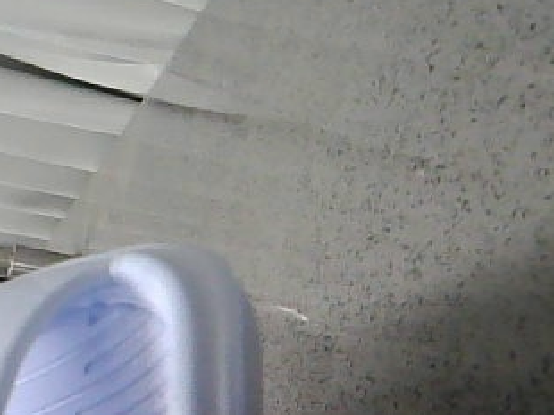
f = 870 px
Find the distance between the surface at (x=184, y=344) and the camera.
0.118 metres
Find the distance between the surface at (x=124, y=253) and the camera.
0.145 metres
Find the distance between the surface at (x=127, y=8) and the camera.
0.799 metres
